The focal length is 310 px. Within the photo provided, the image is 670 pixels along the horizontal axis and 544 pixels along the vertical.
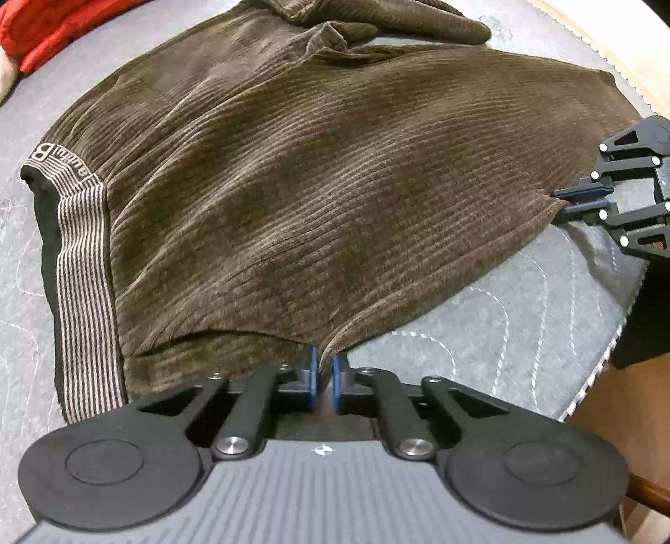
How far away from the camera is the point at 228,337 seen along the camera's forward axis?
151 millimetres

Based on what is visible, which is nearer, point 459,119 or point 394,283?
point 394,283

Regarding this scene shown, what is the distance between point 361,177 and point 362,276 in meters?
0.064

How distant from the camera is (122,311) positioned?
0.150m

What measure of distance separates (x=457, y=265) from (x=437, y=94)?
0.169 metres

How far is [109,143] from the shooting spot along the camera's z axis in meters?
0.205

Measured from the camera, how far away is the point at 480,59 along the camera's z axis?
10.23 inches

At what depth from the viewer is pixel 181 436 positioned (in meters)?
0.062

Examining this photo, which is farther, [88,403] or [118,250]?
[118,250]

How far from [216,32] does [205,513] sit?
46.4 centimetres

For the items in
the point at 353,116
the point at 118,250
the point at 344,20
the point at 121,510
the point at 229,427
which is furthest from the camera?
the point at 344,20

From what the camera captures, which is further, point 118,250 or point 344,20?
point 344,20

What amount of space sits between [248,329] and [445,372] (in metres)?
0.102

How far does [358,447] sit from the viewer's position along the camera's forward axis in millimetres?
64

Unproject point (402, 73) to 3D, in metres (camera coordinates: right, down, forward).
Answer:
(0.075, -0.192, 0.230)

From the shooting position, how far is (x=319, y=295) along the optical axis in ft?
0.519

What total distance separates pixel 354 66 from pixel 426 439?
0.304 m

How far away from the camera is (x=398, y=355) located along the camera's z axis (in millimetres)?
152

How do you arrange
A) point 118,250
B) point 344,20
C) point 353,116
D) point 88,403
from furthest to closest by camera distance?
point 344,20, point 353,116, point 118,250, point 88,403

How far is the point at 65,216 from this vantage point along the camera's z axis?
16.6cm

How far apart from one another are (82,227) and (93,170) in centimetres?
6.3

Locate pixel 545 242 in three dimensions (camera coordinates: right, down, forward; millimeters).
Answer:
(160, -30, 180)

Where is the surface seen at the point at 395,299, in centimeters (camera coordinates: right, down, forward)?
(3.9, 0.8, 15.9)
